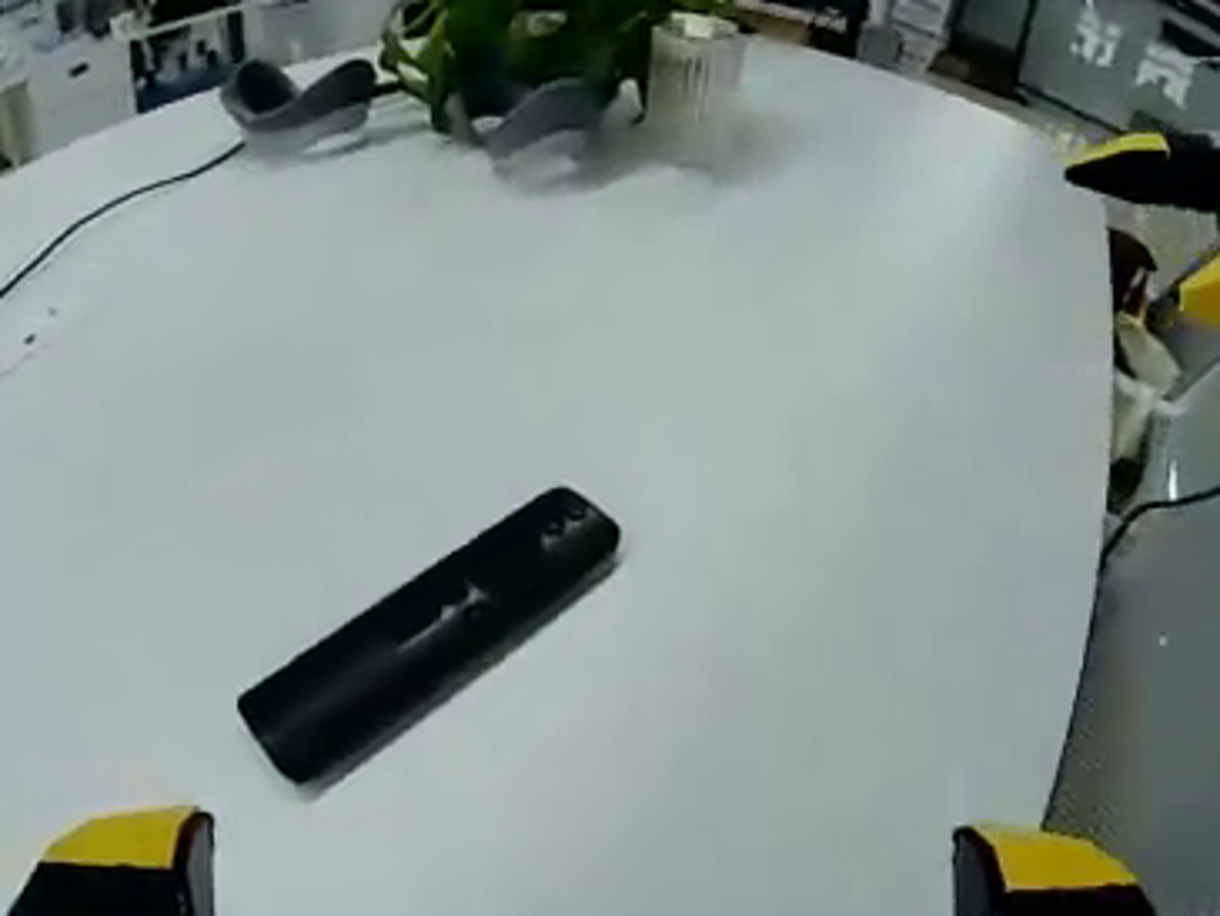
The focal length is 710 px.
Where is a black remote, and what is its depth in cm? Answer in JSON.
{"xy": [429, 633], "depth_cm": 22.7}
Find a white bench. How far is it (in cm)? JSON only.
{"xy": [830, 489], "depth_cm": 30.7}
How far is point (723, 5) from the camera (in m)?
0.622
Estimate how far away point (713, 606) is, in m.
0.258
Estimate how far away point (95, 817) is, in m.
0.173
